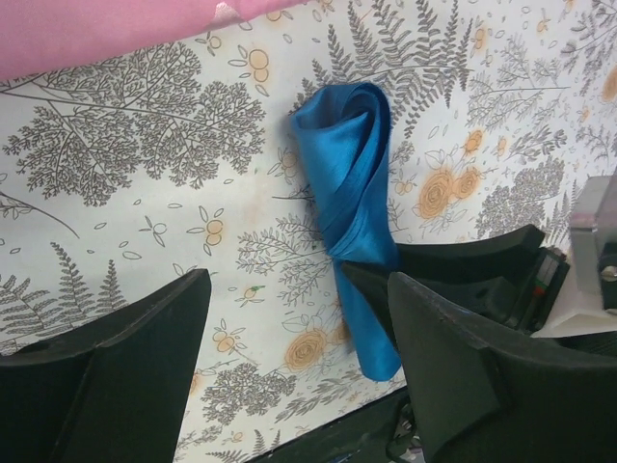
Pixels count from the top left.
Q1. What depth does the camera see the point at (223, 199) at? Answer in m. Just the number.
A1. 0.220

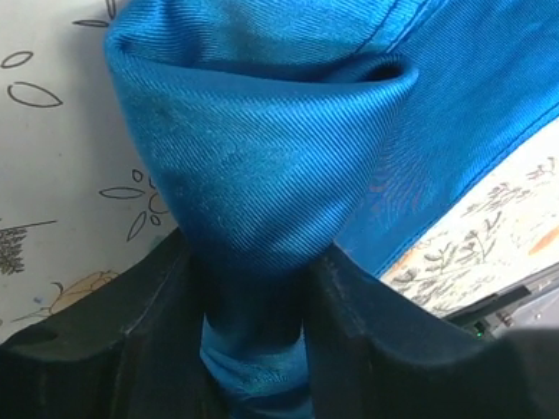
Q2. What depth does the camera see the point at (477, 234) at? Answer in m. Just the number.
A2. 0.312

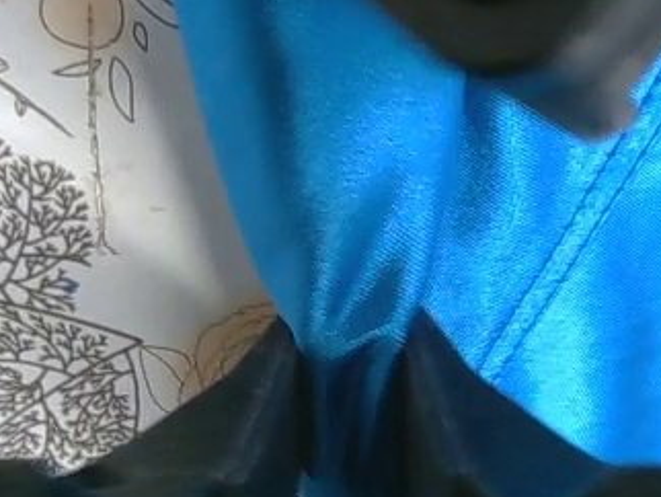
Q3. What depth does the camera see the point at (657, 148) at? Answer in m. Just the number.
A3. 0.148

